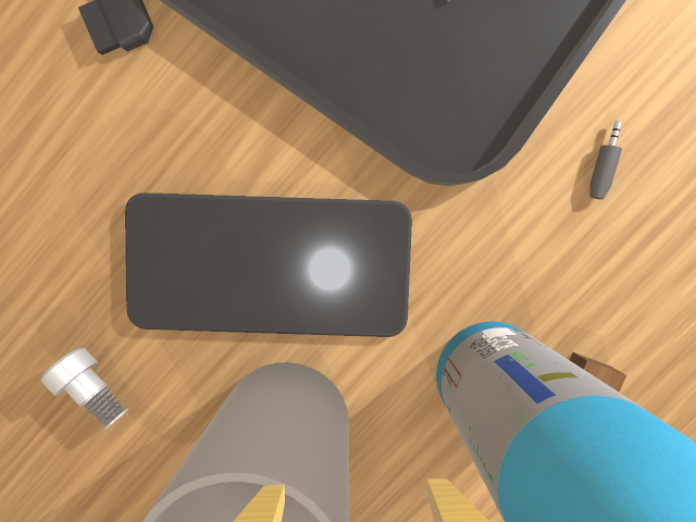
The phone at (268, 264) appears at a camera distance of 23.7 cm.
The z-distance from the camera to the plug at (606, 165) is 23.0 cm.
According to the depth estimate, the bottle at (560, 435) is 12.9 cm from the camera.
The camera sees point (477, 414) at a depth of 17.6 cm.
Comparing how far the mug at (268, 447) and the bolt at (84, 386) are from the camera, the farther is the bolt.
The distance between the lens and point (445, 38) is 23.1 cm.
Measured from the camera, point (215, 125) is 23.9 cm away.
